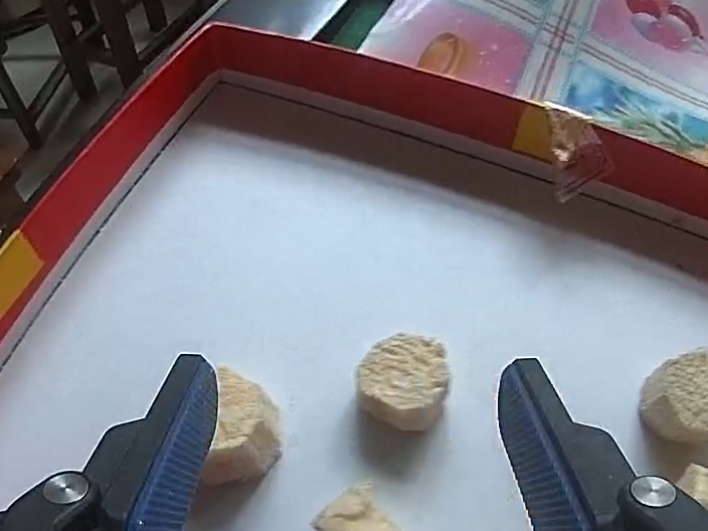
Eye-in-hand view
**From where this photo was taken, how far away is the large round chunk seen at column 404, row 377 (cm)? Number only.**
15.3

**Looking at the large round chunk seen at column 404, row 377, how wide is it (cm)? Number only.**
2.4

